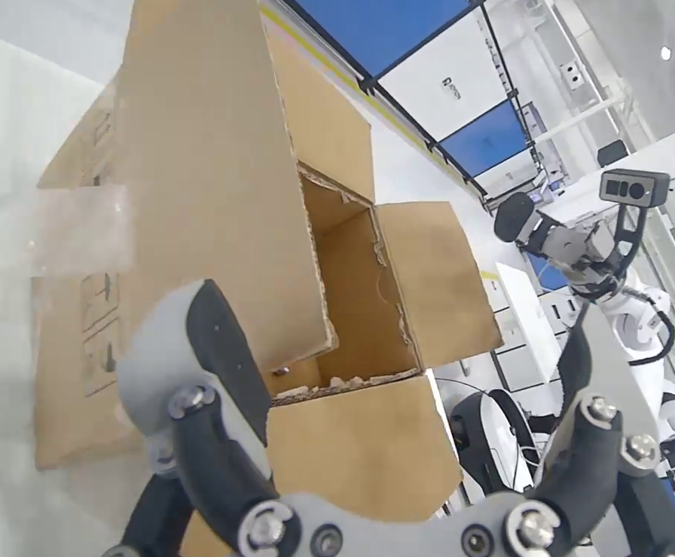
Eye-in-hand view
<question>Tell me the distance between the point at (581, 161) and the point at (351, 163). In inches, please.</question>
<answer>Best guess: 326.2 in.</answer>
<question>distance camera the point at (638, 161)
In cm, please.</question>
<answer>It's roughly 539.5 cm from the lens.</answer>
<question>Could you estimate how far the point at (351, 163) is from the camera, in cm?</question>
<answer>About 46.0 cm from the camera.</answer>
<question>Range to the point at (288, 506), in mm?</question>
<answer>The camera is 64 mm from the point at (288, 506).</answer>
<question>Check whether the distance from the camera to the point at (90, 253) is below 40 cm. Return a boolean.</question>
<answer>True</answer>
